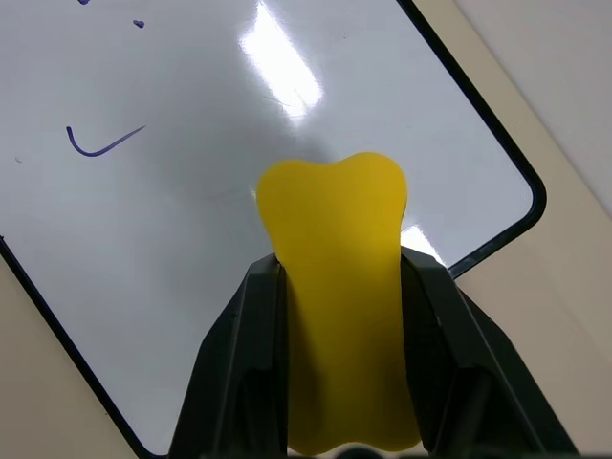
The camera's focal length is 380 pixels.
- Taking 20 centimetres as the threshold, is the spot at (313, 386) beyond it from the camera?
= No
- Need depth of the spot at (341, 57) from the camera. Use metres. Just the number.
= 0.159
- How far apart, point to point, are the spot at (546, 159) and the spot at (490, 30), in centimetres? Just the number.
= 6.4
